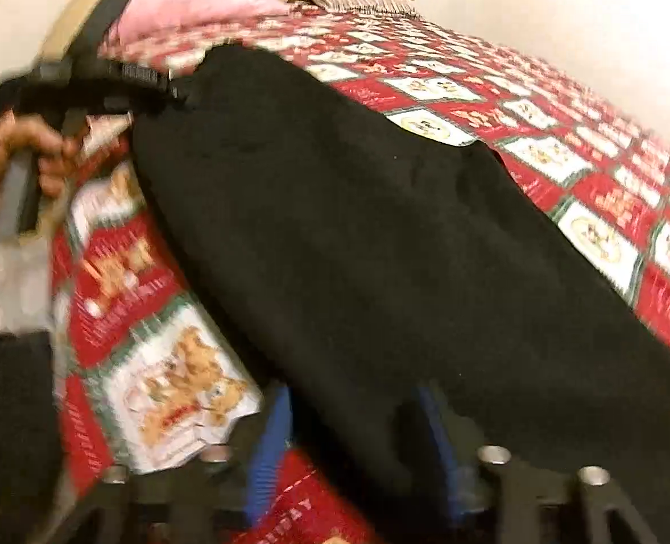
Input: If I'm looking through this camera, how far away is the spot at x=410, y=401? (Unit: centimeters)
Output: It's about 12.4 centimeters away.
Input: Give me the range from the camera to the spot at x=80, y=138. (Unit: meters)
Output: Depth: 0.209 meters.
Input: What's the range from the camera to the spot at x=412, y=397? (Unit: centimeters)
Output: The depth is 12.5 centimeters.
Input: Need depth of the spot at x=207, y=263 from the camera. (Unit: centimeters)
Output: That's 16.2 centimeters.
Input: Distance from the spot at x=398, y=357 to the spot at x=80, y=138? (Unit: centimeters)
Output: It comes to 28.0 centimeters.
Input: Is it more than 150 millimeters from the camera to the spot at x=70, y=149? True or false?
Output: True.
